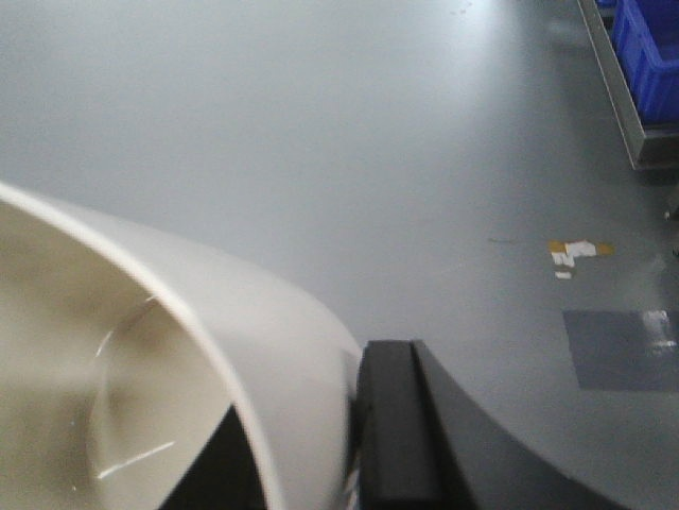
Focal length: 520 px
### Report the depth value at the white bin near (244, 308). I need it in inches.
3.6 inches.

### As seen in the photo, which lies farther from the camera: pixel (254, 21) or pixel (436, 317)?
Pixel (254, 21).

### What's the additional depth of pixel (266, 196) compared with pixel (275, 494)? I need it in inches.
52.0 inches.

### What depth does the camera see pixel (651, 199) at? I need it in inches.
49.4 inches.

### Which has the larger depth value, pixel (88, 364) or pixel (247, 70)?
Pixel (247, 70).

